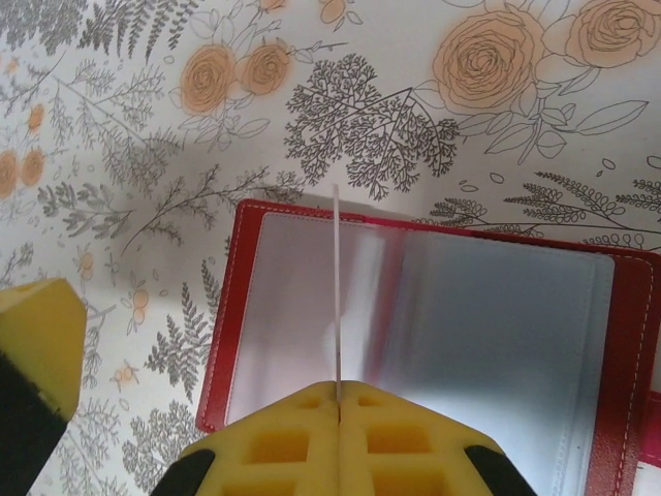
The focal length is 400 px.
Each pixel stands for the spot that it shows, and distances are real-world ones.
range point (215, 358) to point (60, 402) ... 8.7 cm
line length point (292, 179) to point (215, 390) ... 10.2 cm
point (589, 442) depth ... 12.6 cm
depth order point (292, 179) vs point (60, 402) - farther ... point (292, 179)
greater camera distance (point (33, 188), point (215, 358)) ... point (33, 188)
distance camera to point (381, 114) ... 17.1 cm
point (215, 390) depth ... 18.1 cm
